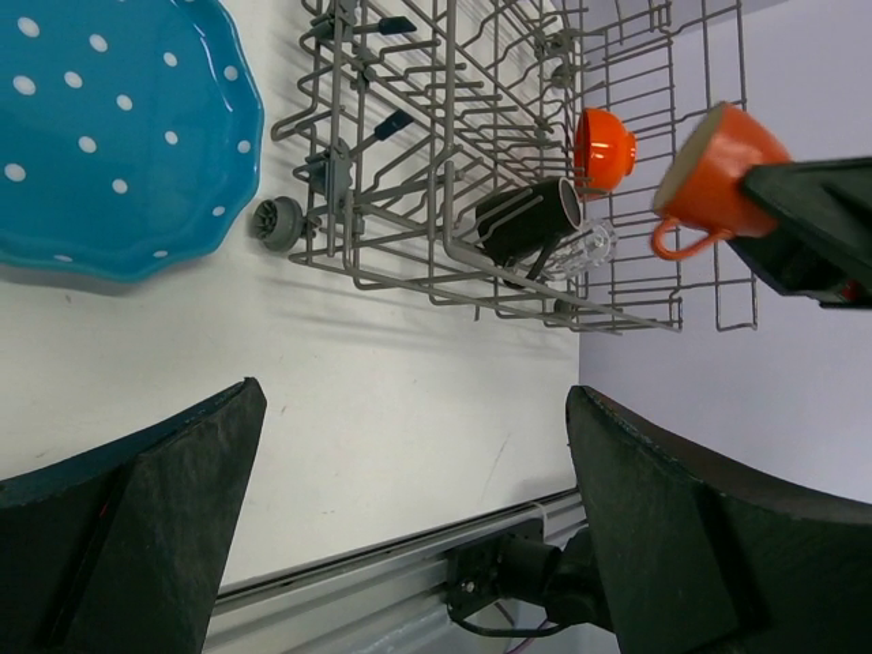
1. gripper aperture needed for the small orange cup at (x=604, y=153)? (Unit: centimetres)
My estimate is 7.5 centimetres.
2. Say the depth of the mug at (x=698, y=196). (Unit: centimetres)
Roughly 26.6 centimetres from the viewpoint.
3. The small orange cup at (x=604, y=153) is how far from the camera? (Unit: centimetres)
It's about 61.5 centimetres away.
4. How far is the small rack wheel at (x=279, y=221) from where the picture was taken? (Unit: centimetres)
Close to 33.0 centimetres.
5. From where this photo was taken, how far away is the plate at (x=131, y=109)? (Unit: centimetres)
Roughly 28.3 centimetres.
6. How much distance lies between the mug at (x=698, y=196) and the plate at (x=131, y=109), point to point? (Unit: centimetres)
Looks like 30.0 centimetres.
